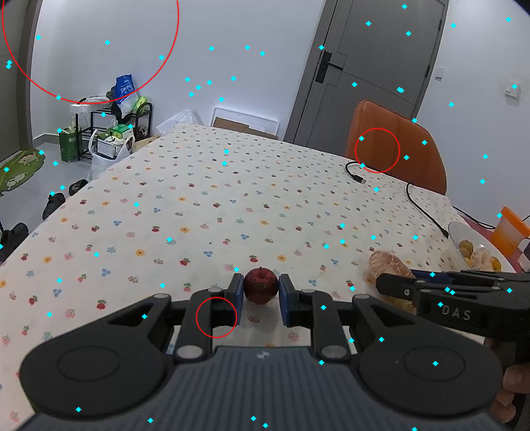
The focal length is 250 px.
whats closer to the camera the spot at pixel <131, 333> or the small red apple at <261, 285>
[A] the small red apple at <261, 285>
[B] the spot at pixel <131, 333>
B
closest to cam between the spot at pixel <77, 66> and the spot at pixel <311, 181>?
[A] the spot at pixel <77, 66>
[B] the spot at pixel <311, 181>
B
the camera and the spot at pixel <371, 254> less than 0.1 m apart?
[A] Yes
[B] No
B
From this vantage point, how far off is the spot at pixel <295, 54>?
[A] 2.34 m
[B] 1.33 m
B
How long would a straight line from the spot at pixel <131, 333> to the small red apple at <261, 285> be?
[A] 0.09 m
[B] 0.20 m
A
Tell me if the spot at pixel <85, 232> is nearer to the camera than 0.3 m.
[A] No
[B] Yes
B
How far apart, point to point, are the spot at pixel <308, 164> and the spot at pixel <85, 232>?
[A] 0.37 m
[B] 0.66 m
A
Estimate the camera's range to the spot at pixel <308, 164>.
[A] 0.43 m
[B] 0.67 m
A
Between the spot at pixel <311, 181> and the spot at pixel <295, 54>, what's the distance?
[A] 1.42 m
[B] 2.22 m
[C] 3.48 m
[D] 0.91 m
A
